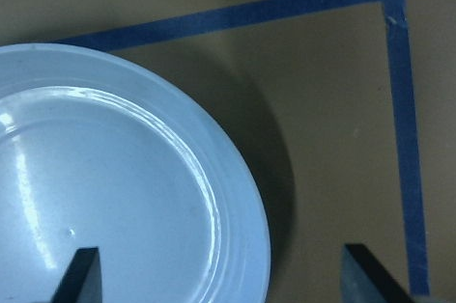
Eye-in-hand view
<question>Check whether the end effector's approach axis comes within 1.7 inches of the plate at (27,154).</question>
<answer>No</answer>
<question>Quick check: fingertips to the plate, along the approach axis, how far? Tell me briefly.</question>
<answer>2.5 inches from the fingertips.</answer>
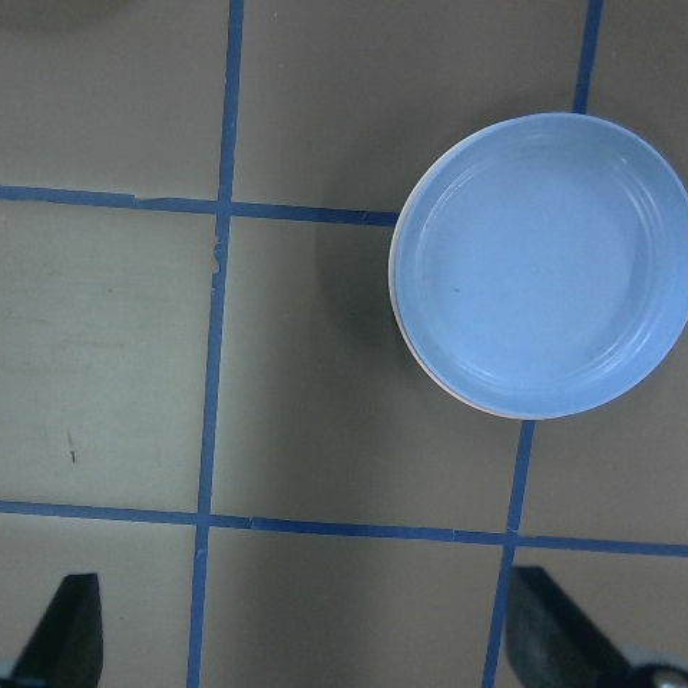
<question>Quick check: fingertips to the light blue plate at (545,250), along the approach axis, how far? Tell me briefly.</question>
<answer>12.9 inches from the fingertips.</answer>
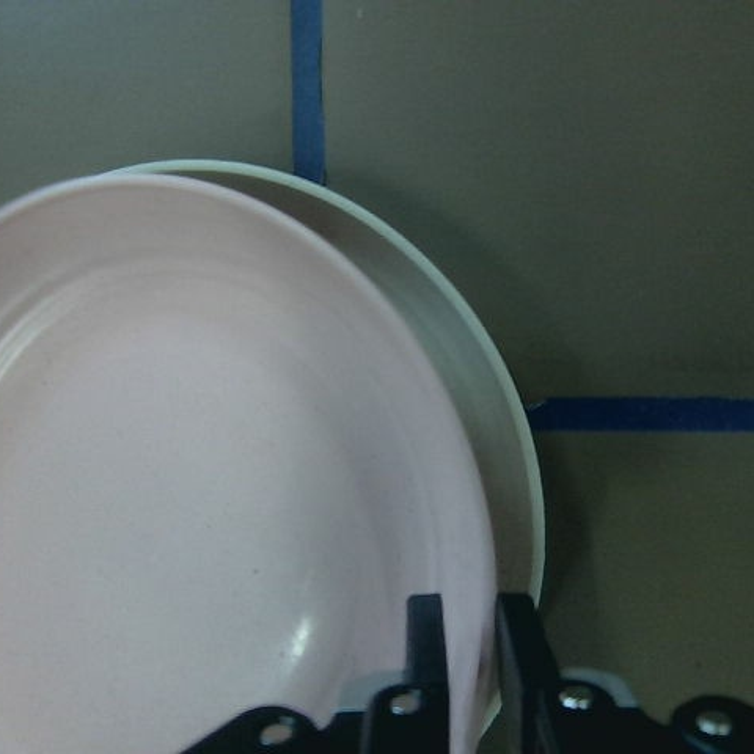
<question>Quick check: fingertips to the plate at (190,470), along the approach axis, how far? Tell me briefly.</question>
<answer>2.1 inches from the fingertips.</answer>
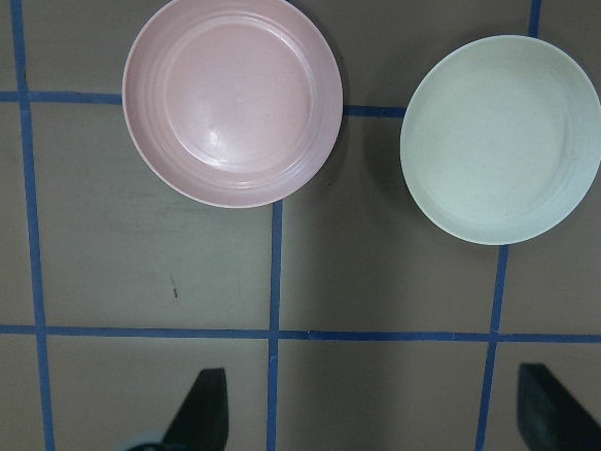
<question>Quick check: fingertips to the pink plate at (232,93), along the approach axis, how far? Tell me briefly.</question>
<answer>12.5 inches from the fingertips.</answer>
